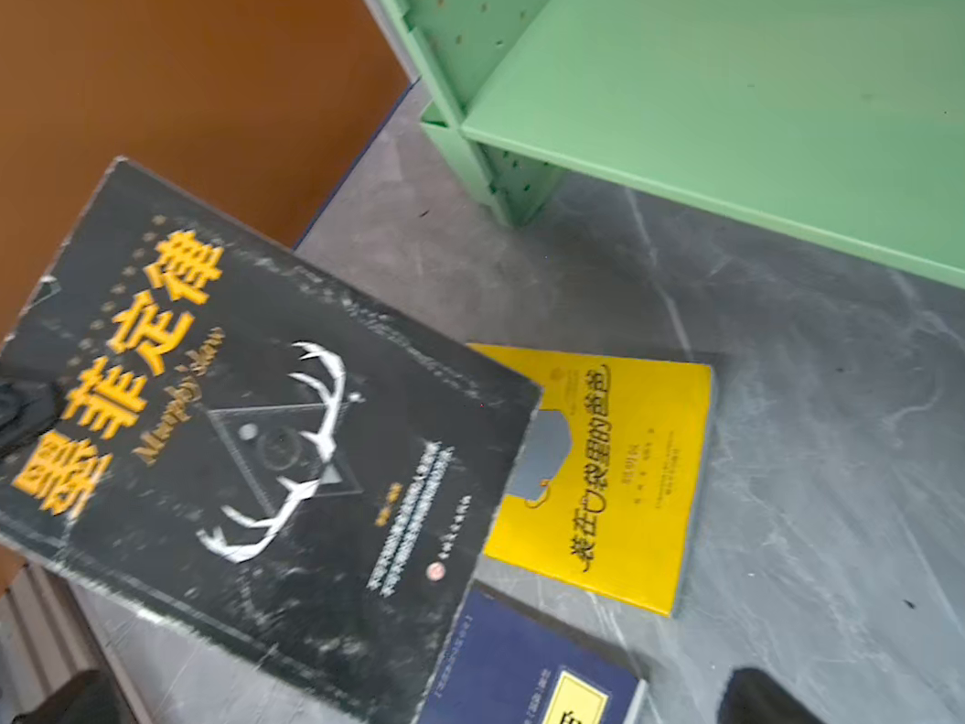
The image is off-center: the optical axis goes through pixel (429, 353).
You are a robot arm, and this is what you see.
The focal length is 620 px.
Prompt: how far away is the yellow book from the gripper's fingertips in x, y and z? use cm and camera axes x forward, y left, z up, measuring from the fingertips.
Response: (29.9, -12.2, -3.1)

